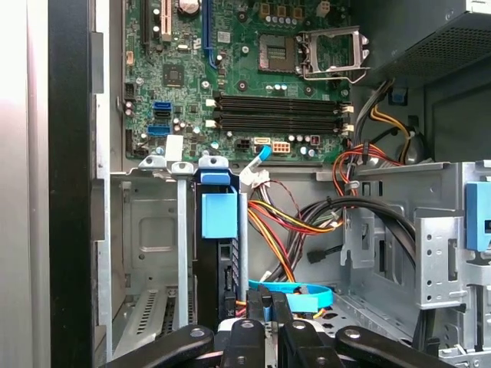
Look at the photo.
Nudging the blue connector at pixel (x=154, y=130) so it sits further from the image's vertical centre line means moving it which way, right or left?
left
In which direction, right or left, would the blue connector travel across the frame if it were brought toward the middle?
right
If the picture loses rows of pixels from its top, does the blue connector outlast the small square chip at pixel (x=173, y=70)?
yes
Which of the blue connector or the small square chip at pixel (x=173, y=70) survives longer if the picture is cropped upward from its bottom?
the small square chip
